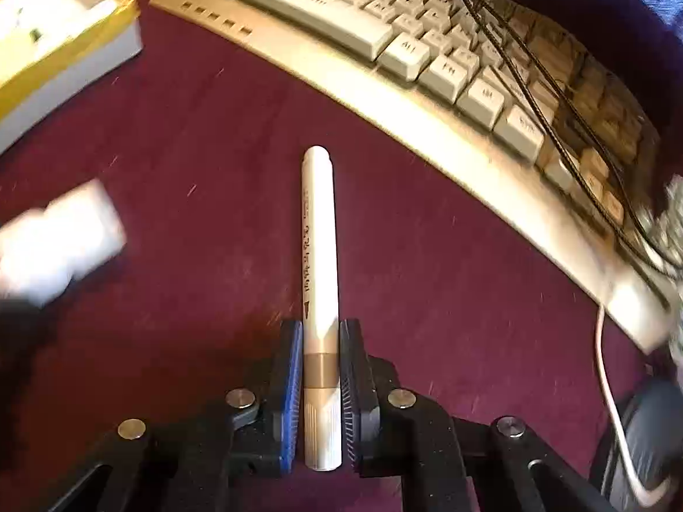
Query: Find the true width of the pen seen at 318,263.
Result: approx. 1.2 cm
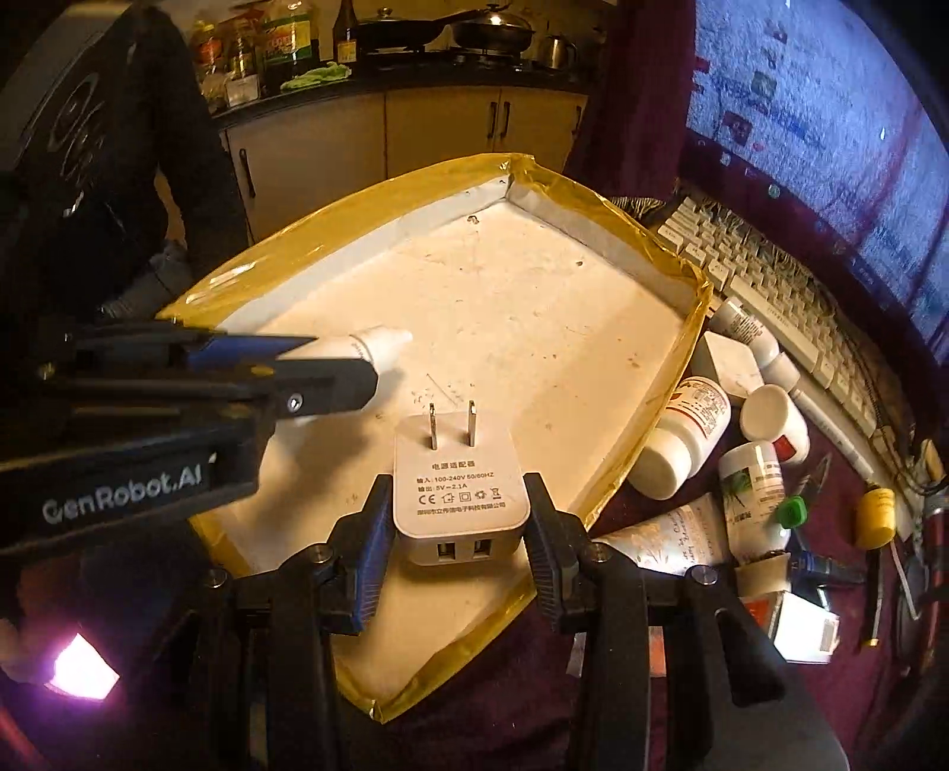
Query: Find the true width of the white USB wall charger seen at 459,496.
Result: approx. 3.9 cm
